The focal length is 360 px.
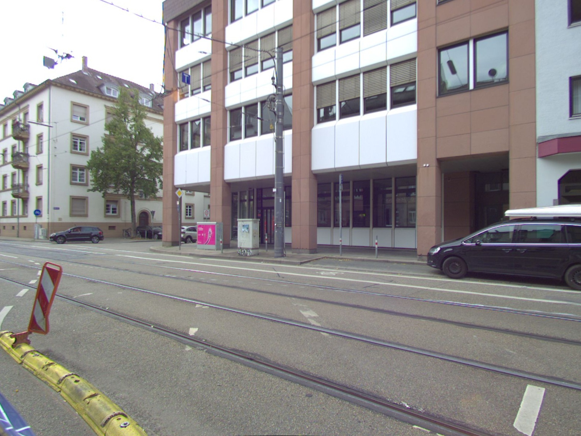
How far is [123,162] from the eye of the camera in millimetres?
40901

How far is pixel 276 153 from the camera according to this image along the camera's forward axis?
720 inches

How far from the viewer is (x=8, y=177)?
43.0 meters

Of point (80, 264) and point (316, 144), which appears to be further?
point (316, 144)

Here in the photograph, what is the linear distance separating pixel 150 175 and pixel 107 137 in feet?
29.4

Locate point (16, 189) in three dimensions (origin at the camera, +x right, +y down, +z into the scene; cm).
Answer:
(-2965, -299, 3841)

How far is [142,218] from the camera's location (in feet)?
141

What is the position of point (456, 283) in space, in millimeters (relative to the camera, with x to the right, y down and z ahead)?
(4409, 1681, 9729)

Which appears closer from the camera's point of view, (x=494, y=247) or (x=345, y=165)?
(x=494, y=247)

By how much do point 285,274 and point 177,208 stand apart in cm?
1454

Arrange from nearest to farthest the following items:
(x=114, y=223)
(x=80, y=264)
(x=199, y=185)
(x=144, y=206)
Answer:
(x=80, y=264) → (x=199, y=185) → (x=114, y=223) → (x=144, y=206)

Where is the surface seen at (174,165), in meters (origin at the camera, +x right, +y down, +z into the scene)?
(-7.60, -3.31, 23.49)

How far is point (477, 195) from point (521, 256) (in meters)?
8.35

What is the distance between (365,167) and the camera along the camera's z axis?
15416 millimetres

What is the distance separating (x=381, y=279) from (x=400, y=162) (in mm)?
5825

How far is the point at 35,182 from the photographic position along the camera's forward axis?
123 feet

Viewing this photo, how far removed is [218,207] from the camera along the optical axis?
2054 centimetres

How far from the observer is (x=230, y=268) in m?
12.9

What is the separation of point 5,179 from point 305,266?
47.8 m

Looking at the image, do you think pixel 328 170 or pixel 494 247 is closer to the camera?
pixel 494 247

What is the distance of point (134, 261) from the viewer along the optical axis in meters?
15.6

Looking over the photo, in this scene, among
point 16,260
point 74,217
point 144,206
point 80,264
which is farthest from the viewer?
point 144,206

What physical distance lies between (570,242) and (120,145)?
3480 centimetres
